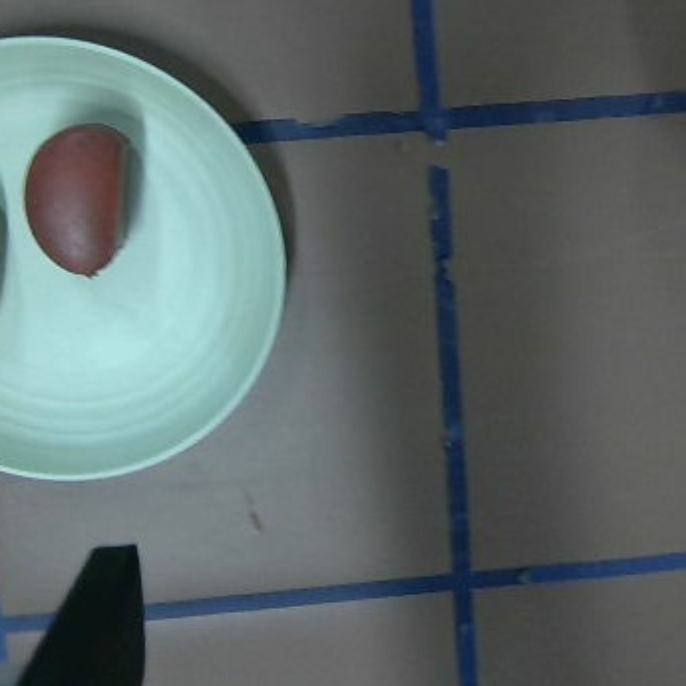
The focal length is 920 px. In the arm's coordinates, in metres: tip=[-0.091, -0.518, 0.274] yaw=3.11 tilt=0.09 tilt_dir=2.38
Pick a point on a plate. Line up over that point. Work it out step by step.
Plate: pixel (94, 376)
Going straight down, the gripper lands at: (336, 254)
Gap right in the image ≈ -0.118 m
Gap up in the image ≈ -0.055 m
Image right, in the arm's axes = (cos(yaw), sin(yaw)) = (cos(3.11), sin(3.11)) = (-1.000, 0.032)
Image up, in the arm's axes = (-sin(yaw), cos(yaw)) = (-0.032, -1.000)
Move = gap right × image right + gap up × image up = -0.118 × (-1.000, 0.032) + (-0.055) × (-0.032, -1.000) = (0.120, 0.051) m
Target = tip + move = (-0.091, -0.518) + (0.120, 0.051) = (0.029, -0.467) m
Distance to move = √(0.120² + 0.051²) = 0.130 m
Lined up to begin with (within 0.02 m)? 0.130 ≥ 0.02, so no
